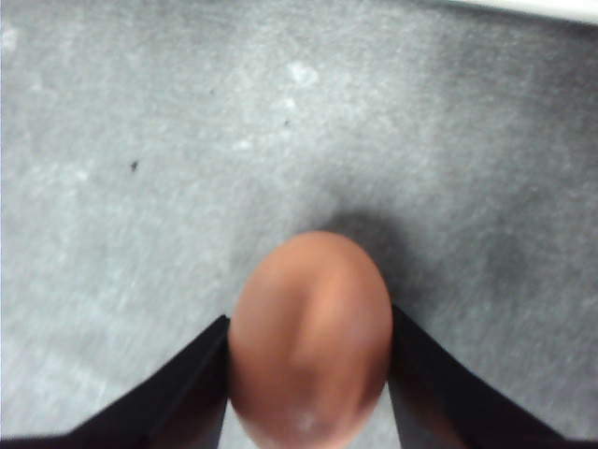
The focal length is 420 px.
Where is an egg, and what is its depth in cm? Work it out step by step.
Location: (310, 331)
Edges: (228, 340), (391, 340)
Apparent size = 391 - 228 = 163 px
True size ≈ 3.9 cm
Depth = focal length * true size / apparent size = 420 * 3.9 / 163 = 10.0 cm
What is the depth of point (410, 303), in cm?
12.7
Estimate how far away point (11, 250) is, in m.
0.161
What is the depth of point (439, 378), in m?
0.083
